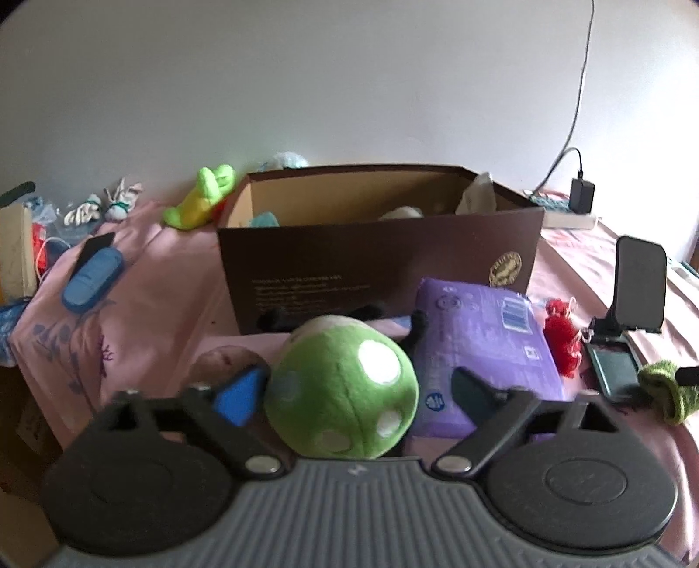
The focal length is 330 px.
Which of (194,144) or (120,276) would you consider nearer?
(120,276)

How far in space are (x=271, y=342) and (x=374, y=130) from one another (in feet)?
1.742

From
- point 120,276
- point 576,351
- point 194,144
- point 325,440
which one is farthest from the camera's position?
point 194,144

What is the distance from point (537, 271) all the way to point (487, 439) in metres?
0.395

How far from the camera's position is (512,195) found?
0.343 meters

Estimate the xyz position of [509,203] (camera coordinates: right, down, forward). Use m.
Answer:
(0.177, -0.104, 0.350)

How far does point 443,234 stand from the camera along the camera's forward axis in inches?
10.41

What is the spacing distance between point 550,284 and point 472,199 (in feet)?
0.493

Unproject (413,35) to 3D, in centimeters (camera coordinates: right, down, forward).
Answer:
(10.9, -53.4, 51.9)

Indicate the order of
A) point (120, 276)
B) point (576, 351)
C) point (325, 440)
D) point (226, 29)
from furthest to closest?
point (226, 29)
point (120, 276)
point (576, 351)
point (325, 440)

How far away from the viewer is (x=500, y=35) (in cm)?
51.1

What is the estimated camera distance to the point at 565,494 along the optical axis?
0.144 ft

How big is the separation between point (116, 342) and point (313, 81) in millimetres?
587

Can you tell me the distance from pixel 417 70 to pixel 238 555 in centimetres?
74.5

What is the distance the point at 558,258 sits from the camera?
1.369ft

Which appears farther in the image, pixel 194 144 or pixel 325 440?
pixel 194 144

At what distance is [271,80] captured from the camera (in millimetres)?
552

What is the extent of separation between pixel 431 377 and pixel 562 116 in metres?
0.815

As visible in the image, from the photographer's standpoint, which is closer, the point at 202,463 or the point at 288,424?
the point at 202,463

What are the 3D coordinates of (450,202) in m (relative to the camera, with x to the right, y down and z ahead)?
(0.137, -0.137, 0.476)

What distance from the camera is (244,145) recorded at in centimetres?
62.2

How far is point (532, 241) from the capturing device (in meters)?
0.303

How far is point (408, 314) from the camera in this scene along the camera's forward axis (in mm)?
317
